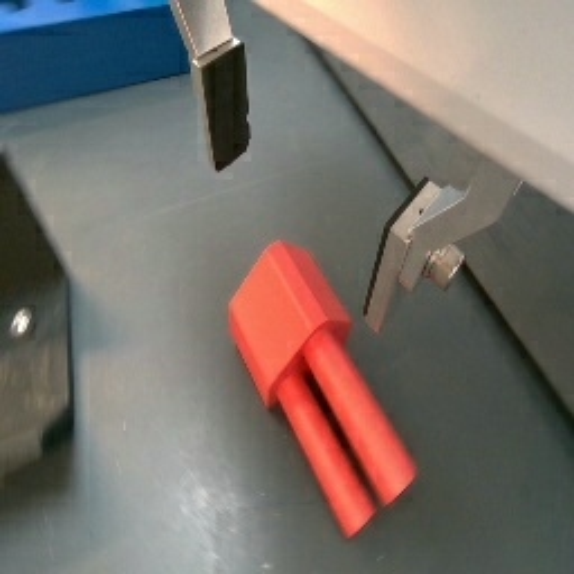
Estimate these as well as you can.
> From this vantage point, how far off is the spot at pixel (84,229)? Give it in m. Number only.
0.25
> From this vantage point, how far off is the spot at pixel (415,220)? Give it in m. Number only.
0.11
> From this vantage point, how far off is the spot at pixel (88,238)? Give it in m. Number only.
0.24
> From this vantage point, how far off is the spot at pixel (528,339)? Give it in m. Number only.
0.20
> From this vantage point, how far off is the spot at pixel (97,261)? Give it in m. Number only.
0.24
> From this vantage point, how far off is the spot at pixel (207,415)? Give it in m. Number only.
0.19
